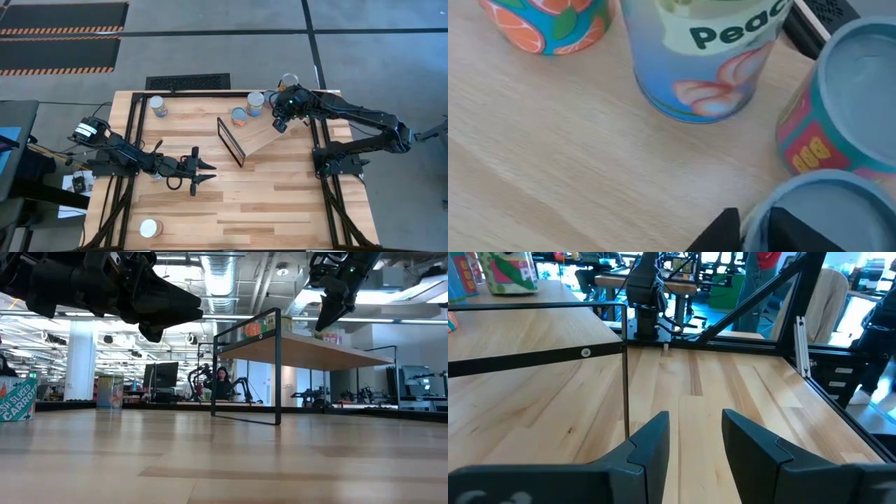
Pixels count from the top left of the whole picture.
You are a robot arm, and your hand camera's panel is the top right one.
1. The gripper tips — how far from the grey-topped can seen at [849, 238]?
35 millimeters
